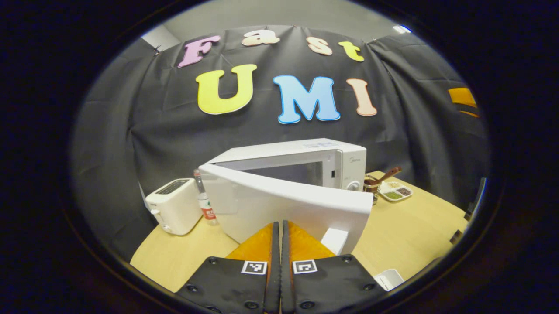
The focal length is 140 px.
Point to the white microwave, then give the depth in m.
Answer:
(305, 152), 0.327 m

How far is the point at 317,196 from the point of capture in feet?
0.42

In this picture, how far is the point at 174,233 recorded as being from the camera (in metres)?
0.32

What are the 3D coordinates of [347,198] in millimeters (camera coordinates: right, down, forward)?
(64, 42, 117)

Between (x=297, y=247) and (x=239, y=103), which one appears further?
(x=239, y=103)

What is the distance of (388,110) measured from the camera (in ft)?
2.44

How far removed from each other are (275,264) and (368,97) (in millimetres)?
1058

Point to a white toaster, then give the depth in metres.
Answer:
(172, 211), 0.318 metres

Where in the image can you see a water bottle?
[205, 205]

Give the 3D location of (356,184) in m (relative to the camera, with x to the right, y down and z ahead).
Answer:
(0.218, 0.081, 0.352)

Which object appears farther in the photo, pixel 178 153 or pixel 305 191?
pixel 178 153

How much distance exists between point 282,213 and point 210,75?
0.84 m

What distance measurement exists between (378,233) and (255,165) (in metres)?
0.43

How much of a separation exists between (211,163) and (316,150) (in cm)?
26.3

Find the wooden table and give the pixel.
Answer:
(406, 226)

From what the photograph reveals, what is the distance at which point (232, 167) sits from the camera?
314mm

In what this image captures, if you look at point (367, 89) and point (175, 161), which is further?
point (367, 89)

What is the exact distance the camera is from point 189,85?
0.56 m

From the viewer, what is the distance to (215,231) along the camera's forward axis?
0.39 m

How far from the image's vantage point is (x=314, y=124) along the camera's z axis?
71.4 centimetres

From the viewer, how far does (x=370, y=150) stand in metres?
0.76
